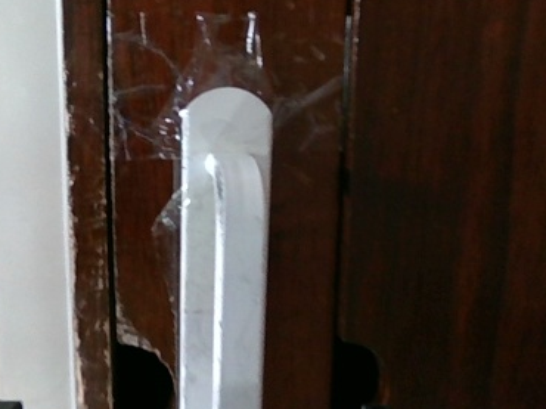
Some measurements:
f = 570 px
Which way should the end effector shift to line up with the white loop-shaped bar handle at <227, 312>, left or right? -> right
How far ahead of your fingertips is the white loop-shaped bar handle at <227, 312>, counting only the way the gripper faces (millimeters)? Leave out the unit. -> 9
